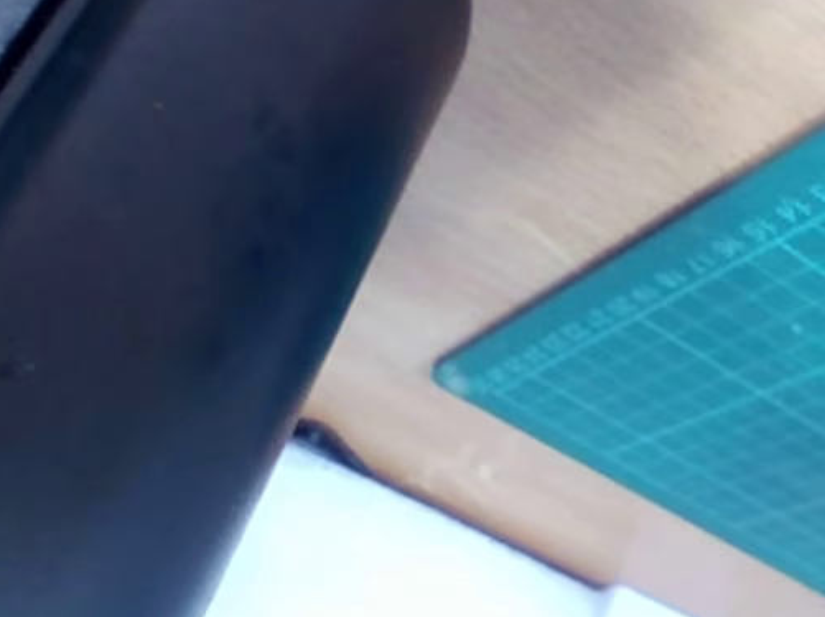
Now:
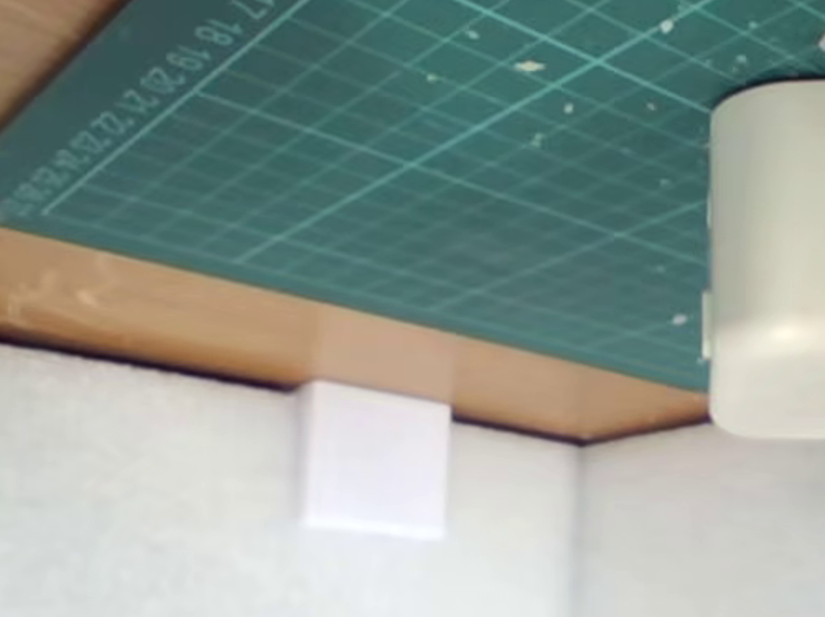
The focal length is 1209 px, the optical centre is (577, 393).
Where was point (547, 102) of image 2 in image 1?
out of view
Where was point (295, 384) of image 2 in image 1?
[603, 584]
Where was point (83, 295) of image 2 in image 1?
[483, 469]
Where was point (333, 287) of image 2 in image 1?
[670, 490]
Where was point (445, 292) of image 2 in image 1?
[754, 509]
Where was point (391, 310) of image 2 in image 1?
[706, 520]
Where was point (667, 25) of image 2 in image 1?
out of view
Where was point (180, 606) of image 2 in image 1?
out of view
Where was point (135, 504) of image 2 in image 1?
out of view
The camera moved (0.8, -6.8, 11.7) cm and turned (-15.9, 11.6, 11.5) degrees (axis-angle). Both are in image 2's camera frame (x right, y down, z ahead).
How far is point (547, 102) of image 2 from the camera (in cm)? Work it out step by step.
Match in image 1: out of view, so can't triangulate
Depth ≈ 28.6 cm
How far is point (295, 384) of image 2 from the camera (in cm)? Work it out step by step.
Match in image 1: (603, 584)
Lens distortion: small
Without the rotation = (603, 584) rotated by (15.9, -11.6, -11.5) degrees = (361, 264)
Shift in y = 264 - 384 = -120 px
Pixels from centre = 264 - 393 = -129 px
Depth = (focal length × move down - pixels from centre × move ahead) / shift = (1209 × (-6.8) - (-129) × 11.7) / (-120) = (-8221.2 - (-1509.3)) / (-120) = -6711.9 / (-120) = 55.9 cm
